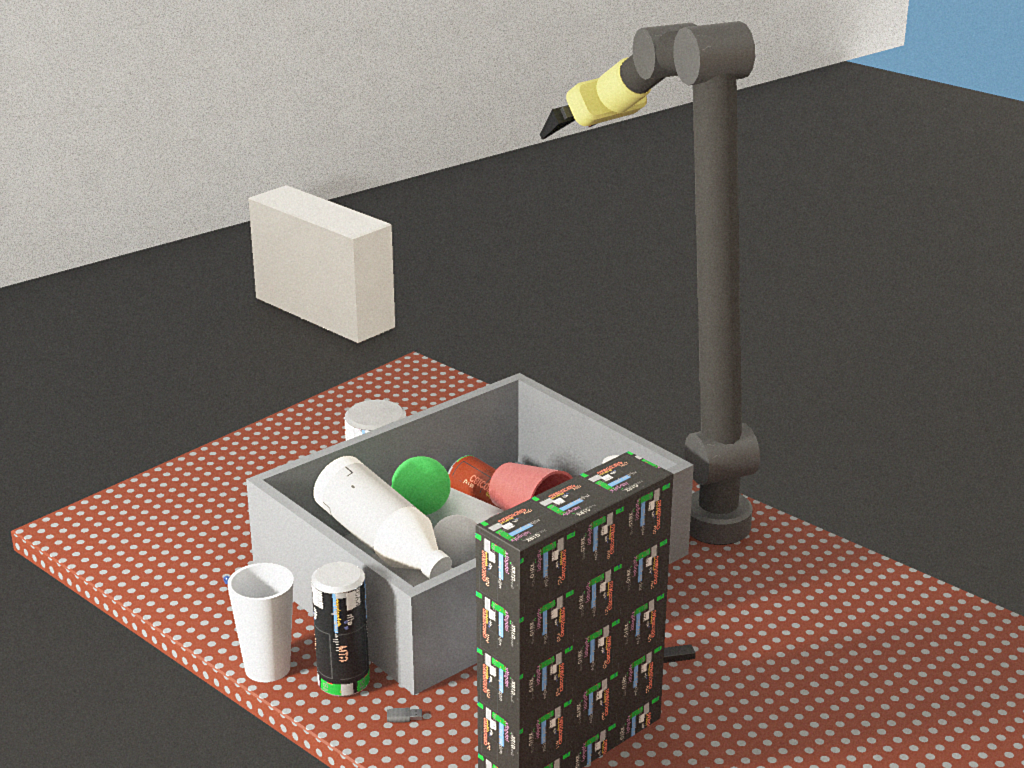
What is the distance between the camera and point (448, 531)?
5.682 ft

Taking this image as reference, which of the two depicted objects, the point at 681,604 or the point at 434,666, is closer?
the point at 434,666

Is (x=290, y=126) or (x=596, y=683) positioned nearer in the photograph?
(x=596, y=683)

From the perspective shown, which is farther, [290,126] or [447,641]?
[290,126]

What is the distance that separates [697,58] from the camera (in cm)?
172.0

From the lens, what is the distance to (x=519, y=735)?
1479 mm

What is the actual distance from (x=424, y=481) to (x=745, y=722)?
444 millimetres

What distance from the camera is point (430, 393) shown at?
7.399 feet

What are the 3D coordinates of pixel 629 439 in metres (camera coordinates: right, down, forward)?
(0.136, 0.064, 1.897)

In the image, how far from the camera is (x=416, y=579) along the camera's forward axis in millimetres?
1707

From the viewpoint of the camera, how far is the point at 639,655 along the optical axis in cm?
156.9

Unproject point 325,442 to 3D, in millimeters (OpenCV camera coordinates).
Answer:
(-243, 76, 2133)

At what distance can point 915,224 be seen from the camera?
4913mm

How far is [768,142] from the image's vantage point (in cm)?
557.9

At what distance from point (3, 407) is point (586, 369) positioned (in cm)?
140.2

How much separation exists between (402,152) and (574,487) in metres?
3.85

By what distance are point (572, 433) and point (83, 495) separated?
184.3 cm
